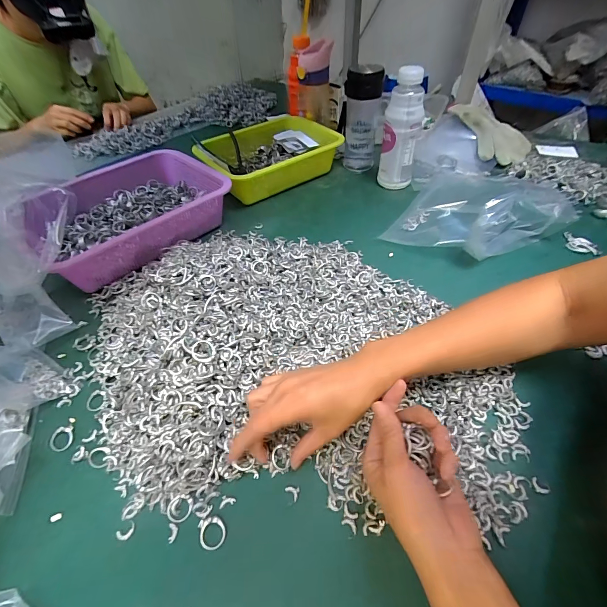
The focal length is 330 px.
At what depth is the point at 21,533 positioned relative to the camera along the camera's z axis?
281mm

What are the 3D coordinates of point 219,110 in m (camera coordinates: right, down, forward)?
(-0.235, -0.538, 0.915)

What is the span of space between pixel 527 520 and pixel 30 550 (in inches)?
16.32

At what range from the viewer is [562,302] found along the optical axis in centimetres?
29.5

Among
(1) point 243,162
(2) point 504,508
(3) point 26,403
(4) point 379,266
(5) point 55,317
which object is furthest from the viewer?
(1) point 243,162

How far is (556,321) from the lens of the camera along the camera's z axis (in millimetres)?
300

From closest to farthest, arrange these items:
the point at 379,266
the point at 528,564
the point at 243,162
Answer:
the point at 528,564 < the point at 379,266 < the point at 243,162

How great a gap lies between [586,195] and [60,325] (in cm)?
85.2

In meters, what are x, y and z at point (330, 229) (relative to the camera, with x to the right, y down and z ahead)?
(0.047, -0.128, 0.571)

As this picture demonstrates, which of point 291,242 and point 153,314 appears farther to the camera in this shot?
point 291,242

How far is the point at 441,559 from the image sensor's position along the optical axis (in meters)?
0.20

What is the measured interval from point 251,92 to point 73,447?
3.324 ft

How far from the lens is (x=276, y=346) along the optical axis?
38.0cm

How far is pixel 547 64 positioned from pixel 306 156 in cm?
160.6

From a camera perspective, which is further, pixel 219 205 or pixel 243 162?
pixel 243 162

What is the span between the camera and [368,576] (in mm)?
254

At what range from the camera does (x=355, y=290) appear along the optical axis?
0.44 m

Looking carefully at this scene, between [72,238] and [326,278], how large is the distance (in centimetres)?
41.1

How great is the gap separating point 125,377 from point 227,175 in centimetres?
35.7

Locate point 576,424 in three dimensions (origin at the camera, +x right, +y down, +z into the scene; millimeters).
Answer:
(272, 121, 328)

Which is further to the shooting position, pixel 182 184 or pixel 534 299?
pixel 182 184

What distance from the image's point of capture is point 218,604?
24.5cm

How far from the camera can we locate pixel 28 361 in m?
0.39
